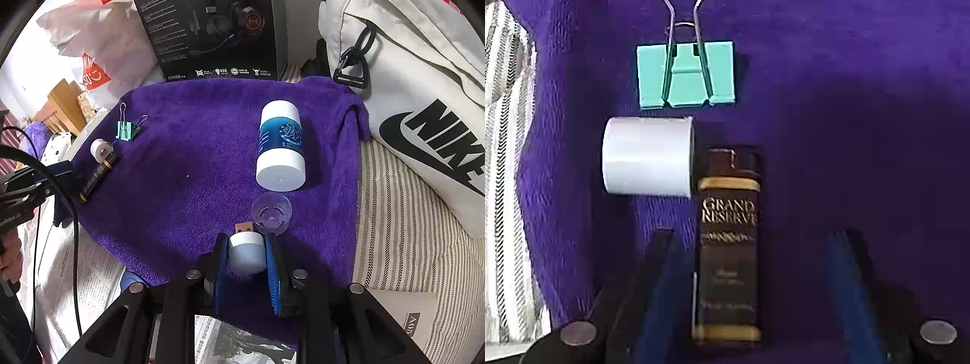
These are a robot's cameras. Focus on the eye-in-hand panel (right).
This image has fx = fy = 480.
gripper opening for the white tape roll seen at [648, 155]:
3.2 centimetres
the white tape roll seen at [648, 155] depth estimate:
16.1 centimetres
the teal binder clip seen at [686, 71] distance from lens:
20.0 centimetres
